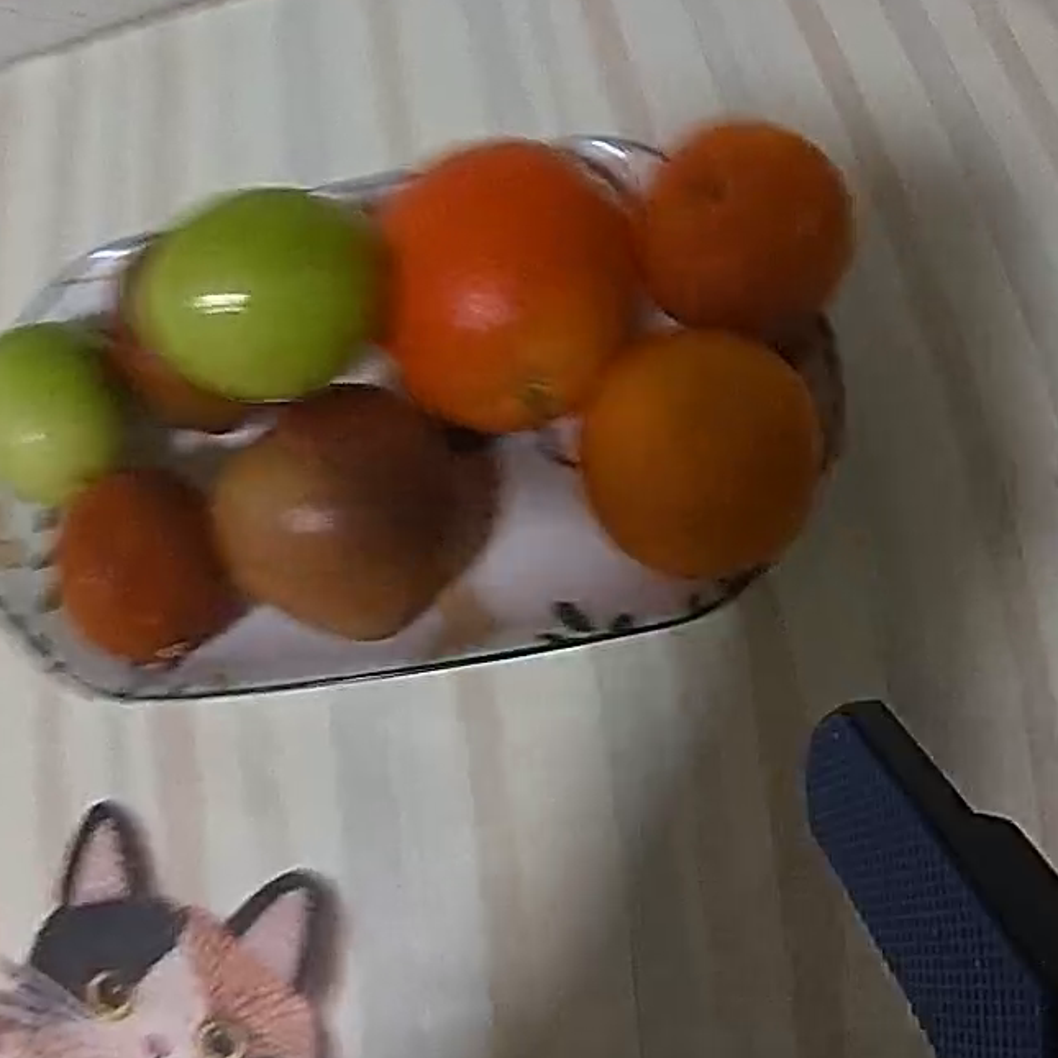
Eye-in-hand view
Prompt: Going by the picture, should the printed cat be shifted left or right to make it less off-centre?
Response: right

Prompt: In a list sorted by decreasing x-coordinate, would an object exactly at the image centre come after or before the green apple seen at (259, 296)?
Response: before

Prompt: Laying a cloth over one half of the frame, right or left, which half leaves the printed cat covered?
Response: left

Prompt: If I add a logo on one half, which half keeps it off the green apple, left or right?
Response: right

